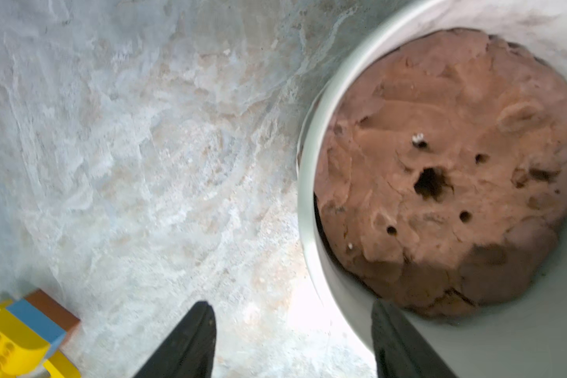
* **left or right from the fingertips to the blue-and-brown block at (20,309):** left
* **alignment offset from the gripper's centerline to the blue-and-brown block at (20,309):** left by 0.308 meters, down by 0.182 meters
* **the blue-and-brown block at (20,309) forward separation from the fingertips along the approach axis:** 0.132 meters
